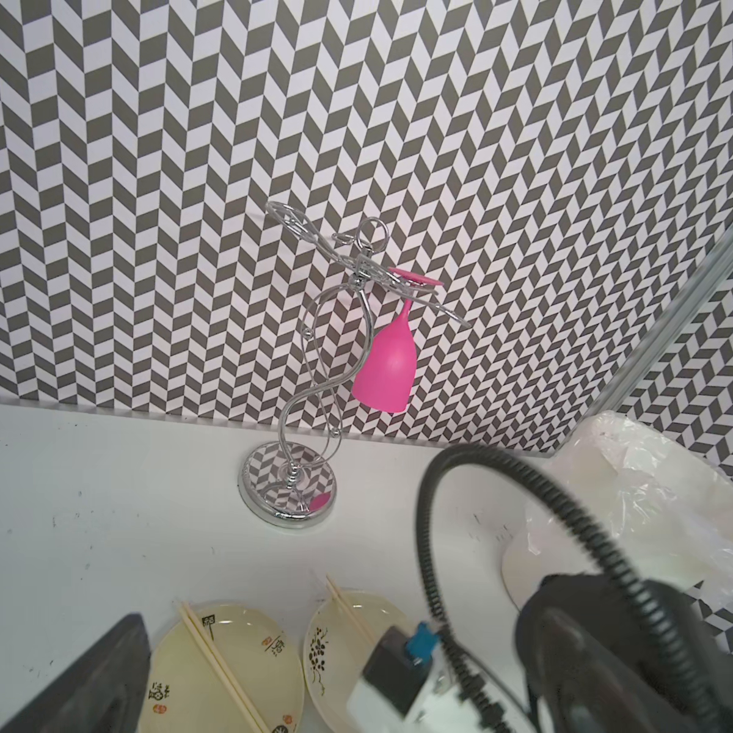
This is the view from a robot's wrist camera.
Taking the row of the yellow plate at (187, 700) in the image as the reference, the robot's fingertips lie above it.
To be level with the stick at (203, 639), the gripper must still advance 21 centimeters.
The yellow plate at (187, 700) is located 38 centimeters from the end effector's fingertips.
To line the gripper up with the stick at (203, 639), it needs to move 12 centimeters to the left.
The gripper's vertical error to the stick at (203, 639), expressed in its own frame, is 31 centimeters down.
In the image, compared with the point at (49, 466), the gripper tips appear lower.
